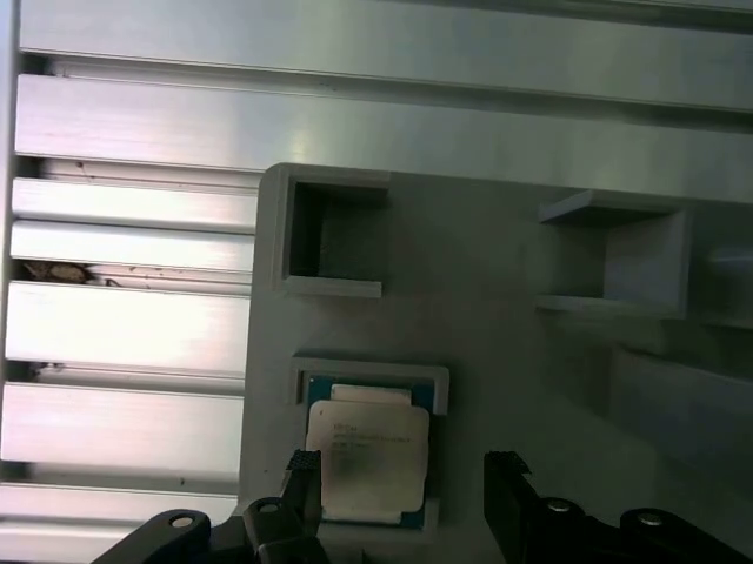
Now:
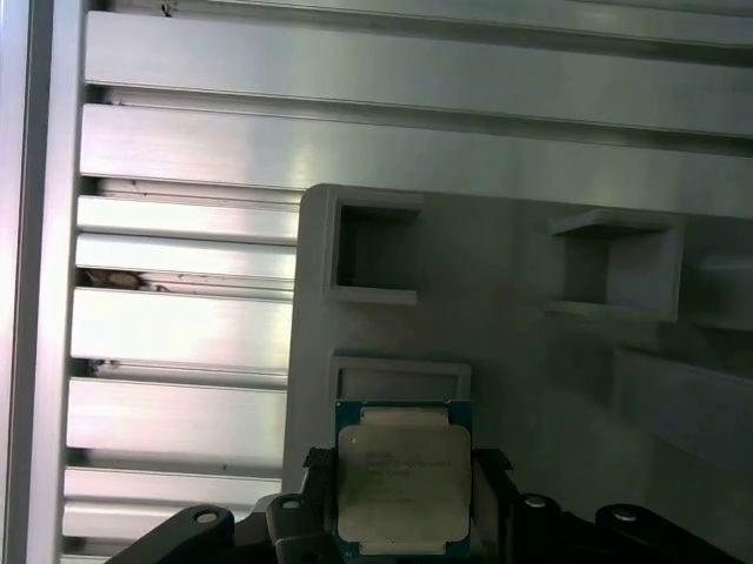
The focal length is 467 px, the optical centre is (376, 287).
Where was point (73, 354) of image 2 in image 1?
[9, 356]
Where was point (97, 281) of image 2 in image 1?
[37, 274]
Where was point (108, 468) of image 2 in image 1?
[51, 484]
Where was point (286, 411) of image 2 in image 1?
[243, 421]
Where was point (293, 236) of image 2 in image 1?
[253, 224]
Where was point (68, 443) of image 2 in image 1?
[3, 456]
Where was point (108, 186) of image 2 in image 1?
[52, 168]
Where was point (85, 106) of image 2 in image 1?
[20, 77]
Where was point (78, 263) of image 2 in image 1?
[13, 254]
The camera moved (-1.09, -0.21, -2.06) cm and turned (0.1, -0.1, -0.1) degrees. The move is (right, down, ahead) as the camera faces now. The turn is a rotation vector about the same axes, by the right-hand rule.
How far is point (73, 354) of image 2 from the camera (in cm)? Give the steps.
In image 1: (9, 356)
Lens distortion: small
With the camera's turn undone = (9, 356) rotated by (-0.1, 0.1, 0.1) degrees = (10, 356)
Shift in x = 10 - 73 = -63 px
Pixels from centre = 10 - 376 = -366 px
Depth = (focal length * move right - pixels from centre * move ahead) / shift = (467 * (-1.09) - (-366) * (-2.06)) / (-63) = (-509.03 - 753.96) / (-63) = -1262.99 / (-63) = 20.0 cm
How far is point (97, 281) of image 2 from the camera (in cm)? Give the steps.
In image 1: (37, 274)
Lens distortion: small
With the camera's turn undone = (37, 274) rotated by (-0.1, 0.1, 0.1) degrees = (38, 274)
Shift in x = 38 - 97 = -59 px
Pixels from centre = 38 - 376 = -338 px
Depth = (focal length * move right - pixels from centre * move ahead) / shift = (467 * (-1.09) - (-338) * (-2.06)) / (-59) = (-509.03 - 696.28) / (-59) = -1205.31 / (-59) = 20.4 cm
